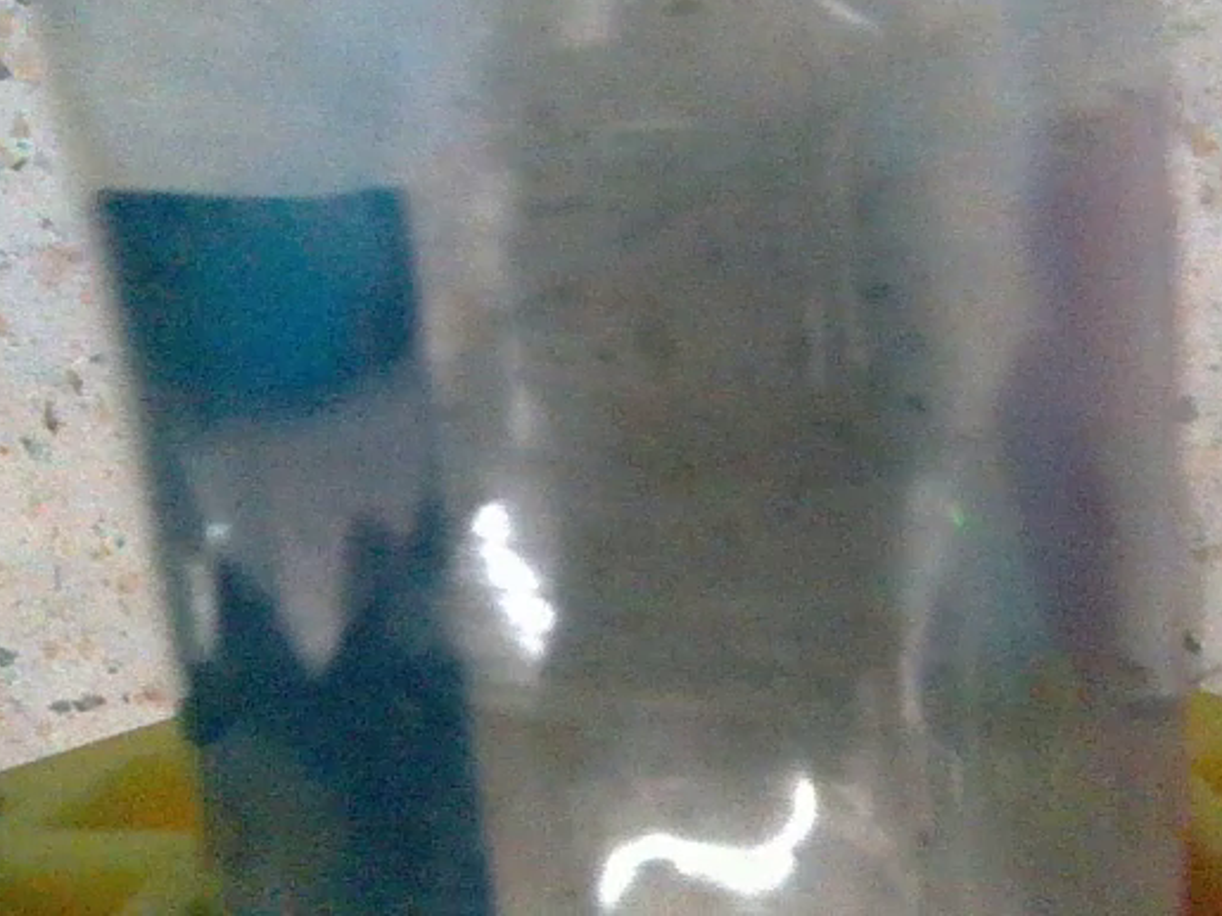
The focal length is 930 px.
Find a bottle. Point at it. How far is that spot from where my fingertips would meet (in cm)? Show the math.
Where the fingertips would meet: pixel (714, 701), depth ≈ 9.3 cm
Bottle: pixel (627, 181), depth ≈ 8.7 cm
Ahead = object depth - fingertip depth = 8.7 - 9.3 = -0.6 cm
Right of the fingertips ≈ -0.8 cm
Down from the fingertips ≈ -5.1 cm
Distance = √(ahead² + right² + down²) = √((-0.6)² + (-0.8)² + (-5.1)²) = 5.2 cm
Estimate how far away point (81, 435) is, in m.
0.10
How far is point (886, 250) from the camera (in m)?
0.09
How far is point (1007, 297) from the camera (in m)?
0.09
